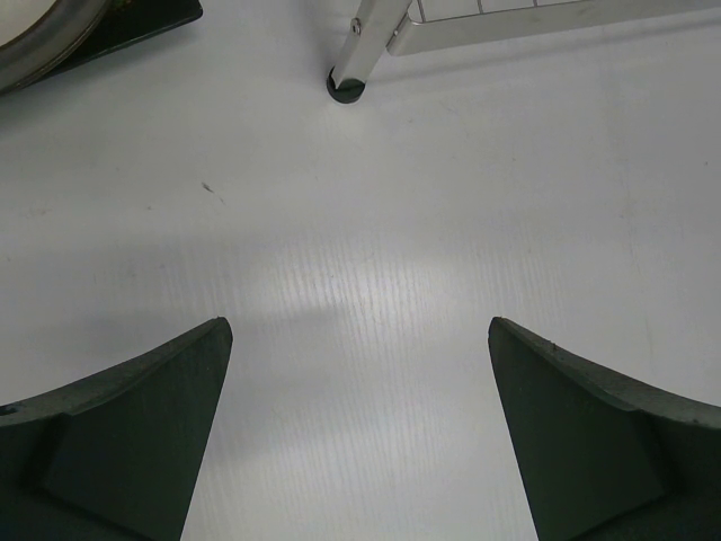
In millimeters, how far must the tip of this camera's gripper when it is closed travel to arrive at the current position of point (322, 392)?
131

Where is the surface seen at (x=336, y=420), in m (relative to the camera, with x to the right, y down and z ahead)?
(-0.017, 0.087, 0.268)

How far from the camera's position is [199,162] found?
0.833ft

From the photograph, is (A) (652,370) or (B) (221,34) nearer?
(B) (221,34)

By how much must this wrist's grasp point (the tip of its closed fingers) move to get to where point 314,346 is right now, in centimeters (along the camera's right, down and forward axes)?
(-2.8, 2.4, 11.7)

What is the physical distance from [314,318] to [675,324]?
28.1 cm

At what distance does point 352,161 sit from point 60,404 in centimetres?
22.7

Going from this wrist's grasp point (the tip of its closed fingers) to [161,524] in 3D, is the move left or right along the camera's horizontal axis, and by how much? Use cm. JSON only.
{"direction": "left", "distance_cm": 4.4}

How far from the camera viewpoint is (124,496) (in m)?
0.08

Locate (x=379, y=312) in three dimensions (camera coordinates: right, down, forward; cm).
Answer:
(1.0, 2.2, 27.8)

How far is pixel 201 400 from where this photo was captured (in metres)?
0.12

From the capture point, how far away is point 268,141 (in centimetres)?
26.5

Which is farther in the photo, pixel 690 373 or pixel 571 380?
pixel 690 373

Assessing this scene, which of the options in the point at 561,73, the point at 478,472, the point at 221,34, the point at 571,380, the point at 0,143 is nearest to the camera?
the point at 571,380

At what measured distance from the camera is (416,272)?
0.29 meters

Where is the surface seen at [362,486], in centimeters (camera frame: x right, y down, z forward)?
(-0.1, 12.8, 27.1)

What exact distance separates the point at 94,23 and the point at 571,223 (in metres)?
0.31

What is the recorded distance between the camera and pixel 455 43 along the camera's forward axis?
235 mm

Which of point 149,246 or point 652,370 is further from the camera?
point 652,370

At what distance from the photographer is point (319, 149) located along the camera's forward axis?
0.895ft

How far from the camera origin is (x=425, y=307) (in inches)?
11.27

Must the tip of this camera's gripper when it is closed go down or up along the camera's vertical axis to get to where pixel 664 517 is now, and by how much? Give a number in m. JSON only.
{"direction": "down", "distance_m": 0.020}

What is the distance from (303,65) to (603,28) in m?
0.23

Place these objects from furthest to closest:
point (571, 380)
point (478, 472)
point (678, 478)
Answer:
point (478, 472) → point (571, 380) → point (678, 478)

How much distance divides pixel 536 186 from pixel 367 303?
149 millimetres

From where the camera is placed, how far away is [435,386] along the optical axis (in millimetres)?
286
